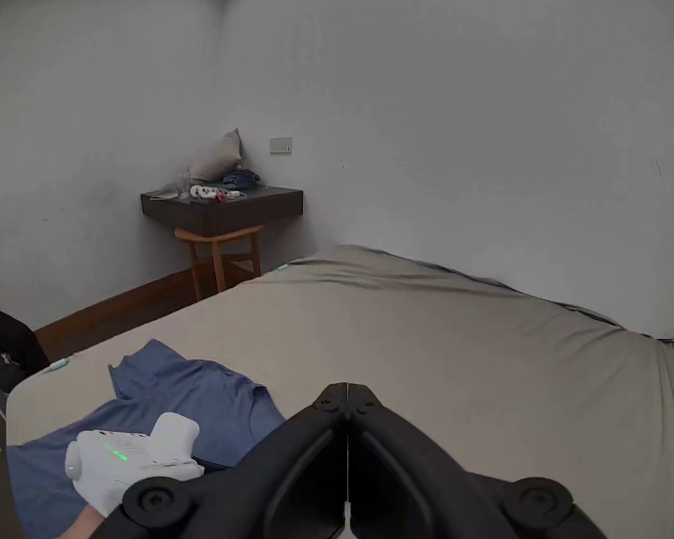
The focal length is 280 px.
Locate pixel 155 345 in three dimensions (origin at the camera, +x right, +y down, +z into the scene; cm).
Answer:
(-45.8, 19.0, 58.6)

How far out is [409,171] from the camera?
1.096 metres

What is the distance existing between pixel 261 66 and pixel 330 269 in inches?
52.11

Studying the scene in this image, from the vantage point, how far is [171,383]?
0.487 m

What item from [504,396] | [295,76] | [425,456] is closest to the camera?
[425,456]

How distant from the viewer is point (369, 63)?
1017 millimetres

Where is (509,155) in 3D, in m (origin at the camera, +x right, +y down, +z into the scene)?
(0.638, -0.429, 0.844)

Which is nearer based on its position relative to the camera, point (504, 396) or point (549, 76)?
point (504, 396)

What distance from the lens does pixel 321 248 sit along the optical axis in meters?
1.512

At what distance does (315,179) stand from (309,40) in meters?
0.782

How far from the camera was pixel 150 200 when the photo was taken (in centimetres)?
139.2

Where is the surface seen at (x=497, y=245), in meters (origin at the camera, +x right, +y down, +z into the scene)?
(0.635, -0.097, 0.976)

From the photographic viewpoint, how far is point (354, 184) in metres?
1.269

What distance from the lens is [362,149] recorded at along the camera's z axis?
118.7 centimetres

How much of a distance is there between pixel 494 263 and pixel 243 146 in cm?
159.2

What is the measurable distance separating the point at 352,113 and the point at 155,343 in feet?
3.913

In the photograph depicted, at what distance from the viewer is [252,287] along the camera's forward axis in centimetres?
92.0

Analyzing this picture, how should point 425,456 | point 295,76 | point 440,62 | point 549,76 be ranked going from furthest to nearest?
point 295,76 > point 440,62 > point 549,76 > point 425,456

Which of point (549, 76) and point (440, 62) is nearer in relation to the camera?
point (549, 76)

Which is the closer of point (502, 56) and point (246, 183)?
point (502, 56)

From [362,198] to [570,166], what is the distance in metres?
0.908

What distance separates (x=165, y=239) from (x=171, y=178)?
43.2cm

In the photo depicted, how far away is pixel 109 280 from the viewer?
58.59 inches
